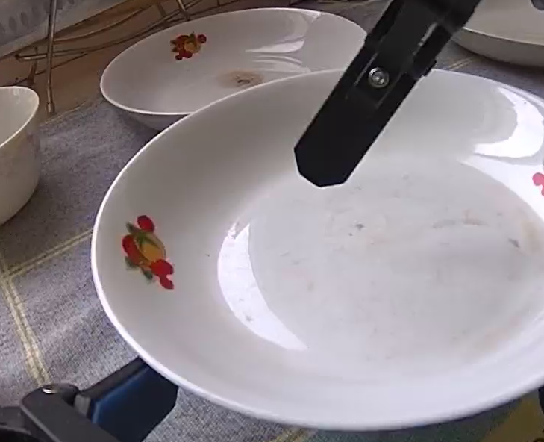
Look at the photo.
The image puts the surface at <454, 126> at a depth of 212 mm.
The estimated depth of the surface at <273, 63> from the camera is 395 mm.
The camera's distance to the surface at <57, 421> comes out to 84 mm.
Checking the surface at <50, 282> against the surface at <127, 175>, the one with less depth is the surface at <127, 175>.
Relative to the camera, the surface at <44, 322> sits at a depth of 225 mm.
